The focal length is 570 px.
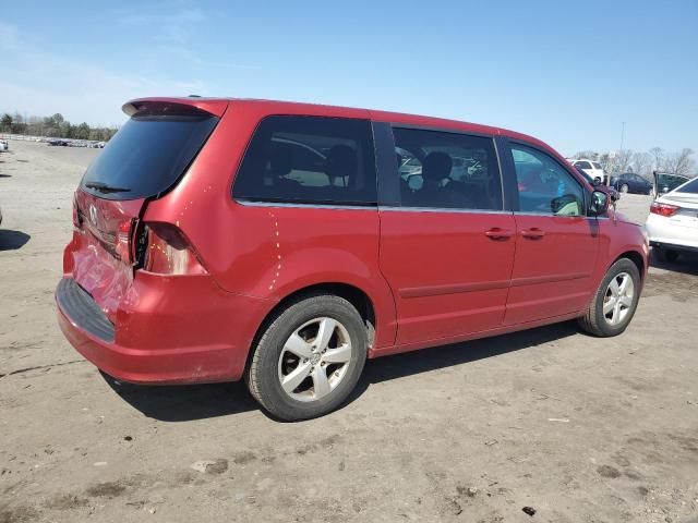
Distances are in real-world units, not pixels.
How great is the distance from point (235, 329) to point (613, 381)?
301 centimetres

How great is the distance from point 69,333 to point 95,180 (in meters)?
0.94

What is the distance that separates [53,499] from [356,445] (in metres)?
1.49

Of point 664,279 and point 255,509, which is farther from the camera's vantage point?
point 664,279

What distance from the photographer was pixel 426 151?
3.86 metres

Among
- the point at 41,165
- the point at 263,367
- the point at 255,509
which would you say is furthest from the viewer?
the point at 41,165

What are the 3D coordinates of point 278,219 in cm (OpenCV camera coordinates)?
(-38, -23, 309)

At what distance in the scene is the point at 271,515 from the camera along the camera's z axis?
8.29 feet

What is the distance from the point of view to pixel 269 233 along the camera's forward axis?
3055mm

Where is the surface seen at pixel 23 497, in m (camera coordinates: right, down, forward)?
(-1.46, 1.06, 2.55)

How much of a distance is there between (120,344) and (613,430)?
2931 millimetres

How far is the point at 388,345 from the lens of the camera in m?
3.73

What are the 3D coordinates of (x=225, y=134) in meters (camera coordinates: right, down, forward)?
(-0.65, -0.67, 3.02)

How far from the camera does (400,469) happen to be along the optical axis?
295 centimetres

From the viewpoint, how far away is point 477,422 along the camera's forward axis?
139 inches

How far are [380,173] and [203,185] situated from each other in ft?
3.79

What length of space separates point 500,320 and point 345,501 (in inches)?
84.9

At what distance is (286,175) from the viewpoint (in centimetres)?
320

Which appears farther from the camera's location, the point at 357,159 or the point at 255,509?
the point at 357,159

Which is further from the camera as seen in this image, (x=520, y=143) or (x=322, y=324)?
(x=520, y=143)

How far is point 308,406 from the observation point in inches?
133

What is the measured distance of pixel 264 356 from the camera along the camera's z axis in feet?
10.3

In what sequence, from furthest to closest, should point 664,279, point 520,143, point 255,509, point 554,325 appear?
point 664,279 > point 554,325 > point 520,143 > point 255,509
